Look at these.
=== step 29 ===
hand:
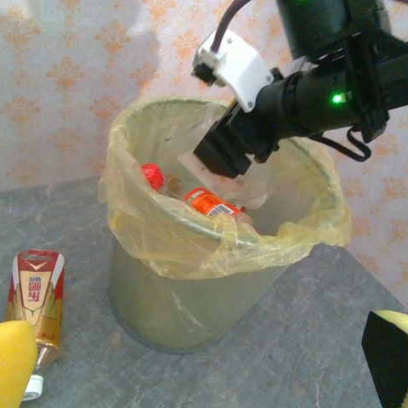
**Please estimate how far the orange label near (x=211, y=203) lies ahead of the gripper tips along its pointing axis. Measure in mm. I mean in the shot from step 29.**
308

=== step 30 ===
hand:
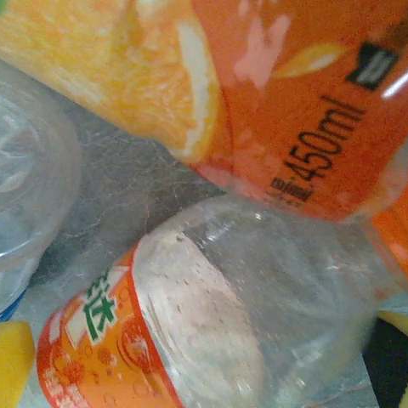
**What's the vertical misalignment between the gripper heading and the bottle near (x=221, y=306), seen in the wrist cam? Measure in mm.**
up 18

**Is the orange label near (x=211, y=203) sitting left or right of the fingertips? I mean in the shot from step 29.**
right

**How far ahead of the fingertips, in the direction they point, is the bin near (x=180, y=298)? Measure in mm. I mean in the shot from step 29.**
223

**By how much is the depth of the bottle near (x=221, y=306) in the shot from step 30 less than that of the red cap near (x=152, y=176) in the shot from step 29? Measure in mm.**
240

